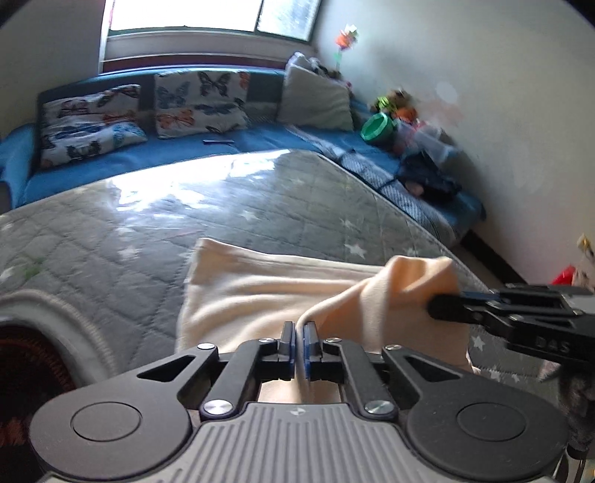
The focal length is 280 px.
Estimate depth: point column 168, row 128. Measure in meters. It's 1.294 meters away.
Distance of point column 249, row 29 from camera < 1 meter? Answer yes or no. no
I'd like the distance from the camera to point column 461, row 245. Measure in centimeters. 177.6 centimeters or so.
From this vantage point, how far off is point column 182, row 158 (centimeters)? It's roughly 112.4 centimeters from the lens.
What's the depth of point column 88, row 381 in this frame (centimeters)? 15.3 centimeters or so.
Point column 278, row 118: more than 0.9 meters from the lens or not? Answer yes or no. yes
